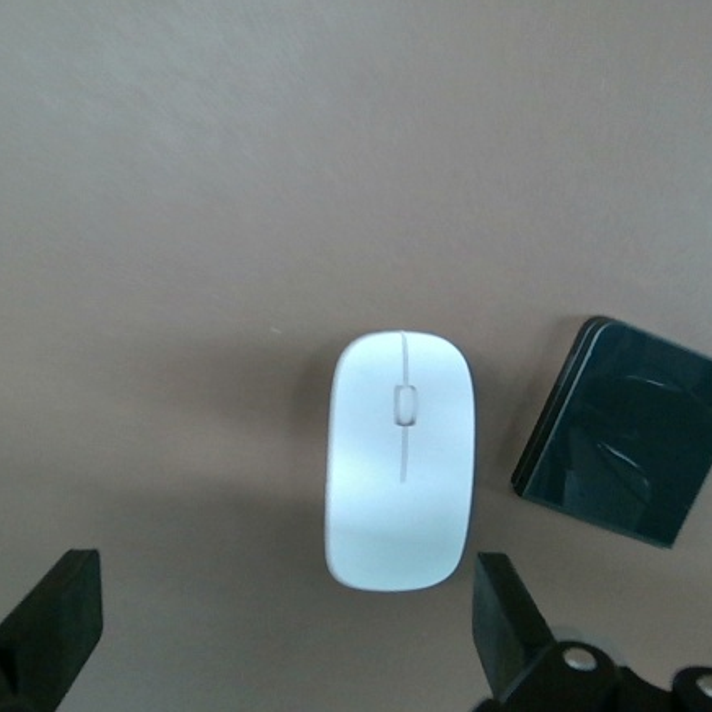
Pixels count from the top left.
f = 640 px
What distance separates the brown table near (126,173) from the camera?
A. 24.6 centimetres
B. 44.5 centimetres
A

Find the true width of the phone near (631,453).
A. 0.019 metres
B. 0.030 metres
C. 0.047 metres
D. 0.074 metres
D

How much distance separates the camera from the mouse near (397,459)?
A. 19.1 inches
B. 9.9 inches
B

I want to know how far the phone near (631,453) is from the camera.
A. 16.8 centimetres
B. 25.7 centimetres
B

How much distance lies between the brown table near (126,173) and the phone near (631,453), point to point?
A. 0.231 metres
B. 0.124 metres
A

